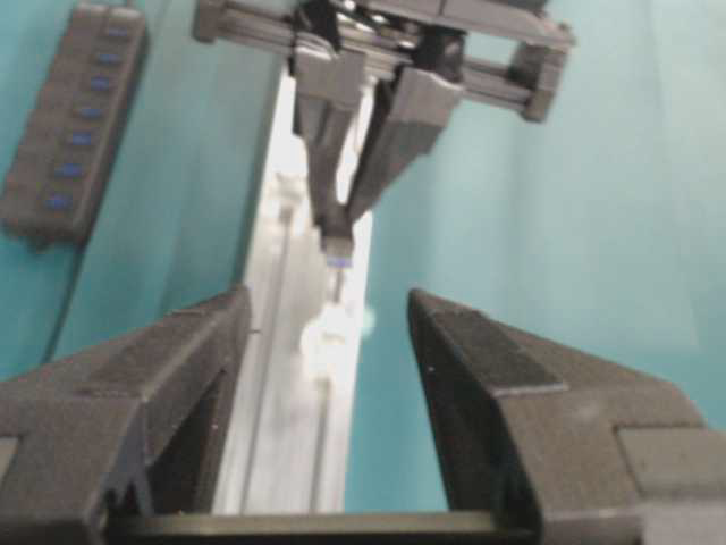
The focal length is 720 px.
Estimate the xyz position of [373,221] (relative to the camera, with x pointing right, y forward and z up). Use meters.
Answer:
(0.014, 0.411, 0.026)

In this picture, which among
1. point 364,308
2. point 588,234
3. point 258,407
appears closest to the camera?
point 258,407

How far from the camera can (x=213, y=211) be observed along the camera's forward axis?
1.318ft

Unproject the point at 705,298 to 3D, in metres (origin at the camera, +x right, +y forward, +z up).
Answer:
(0.204, 0.413, -0.017)

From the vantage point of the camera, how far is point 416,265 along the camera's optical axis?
1.316ft

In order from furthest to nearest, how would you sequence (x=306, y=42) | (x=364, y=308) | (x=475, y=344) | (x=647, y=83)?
(x=647, y=83)
(x=364, y=308)
(x=306, y=42)
(x=475, y=344)

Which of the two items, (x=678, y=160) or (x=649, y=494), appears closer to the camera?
(x=649, y=494)

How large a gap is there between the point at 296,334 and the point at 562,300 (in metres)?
0.153

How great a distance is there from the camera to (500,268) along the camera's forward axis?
406 mm

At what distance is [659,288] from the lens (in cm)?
41.3

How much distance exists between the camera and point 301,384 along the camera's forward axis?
33.8 cm

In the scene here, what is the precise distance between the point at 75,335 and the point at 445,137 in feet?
0.796

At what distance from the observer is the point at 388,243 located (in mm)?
405

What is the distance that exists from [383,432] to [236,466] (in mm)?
76

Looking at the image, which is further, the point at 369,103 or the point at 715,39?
the point at 715,39

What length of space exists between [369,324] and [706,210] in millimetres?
228

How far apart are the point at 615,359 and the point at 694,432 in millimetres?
331

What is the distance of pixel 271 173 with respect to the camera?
40.1 centimetres

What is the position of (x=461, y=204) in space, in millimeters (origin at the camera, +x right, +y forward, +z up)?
(65, 424, 37)

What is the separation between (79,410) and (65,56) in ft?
1.295

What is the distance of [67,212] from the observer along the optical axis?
0.376 metres

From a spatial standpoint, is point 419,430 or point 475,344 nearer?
point 475,344

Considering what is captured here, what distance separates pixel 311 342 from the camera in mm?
349
